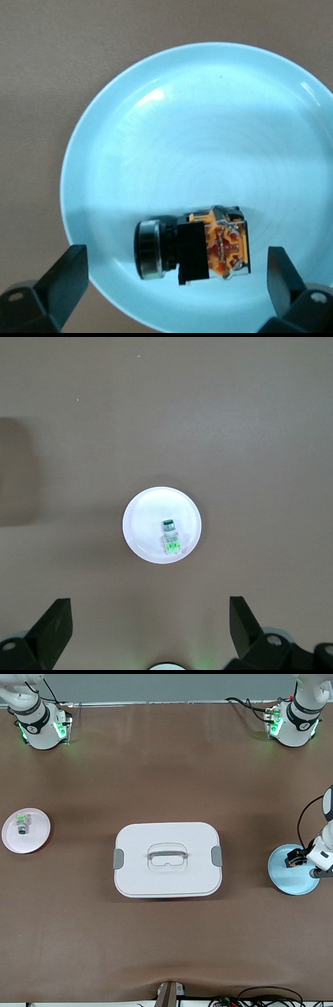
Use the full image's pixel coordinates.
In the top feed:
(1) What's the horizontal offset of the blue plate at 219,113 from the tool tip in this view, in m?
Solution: 0.024 m to the right.
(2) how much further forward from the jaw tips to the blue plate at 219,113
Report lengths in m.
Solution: 0.033 m.
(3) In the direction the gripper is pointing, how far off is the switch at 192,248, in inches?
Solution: 0.6 in.
